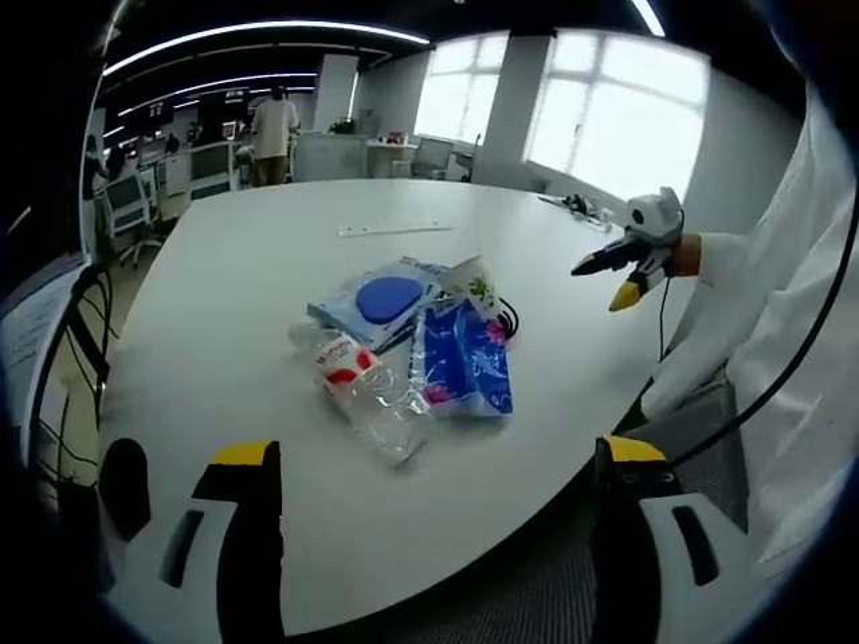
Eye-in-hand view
What is the position of the blue tissue pack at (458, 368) in cm, measured from the camera along the axes x right, y up, z backward?
Answer: (1.9, -4.8, -27.2)
Give the blue disc's coordinates in the camera frame, in cm, with axes x right, y up, z backward.
Answer: (-7.5, 2.8, -37.8)
